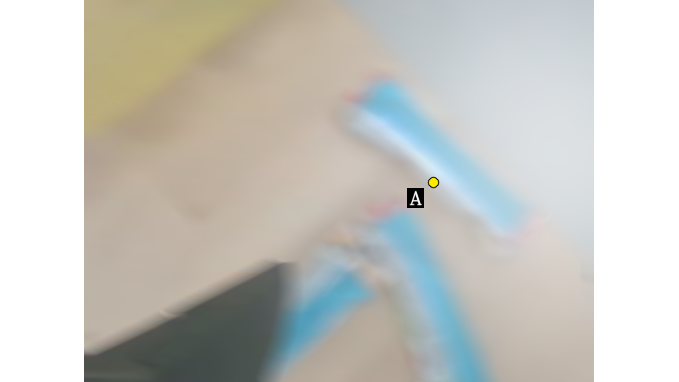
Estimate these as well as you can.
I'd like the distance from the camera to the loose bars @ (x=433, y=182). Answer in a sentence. I'd estimate 233 mm.
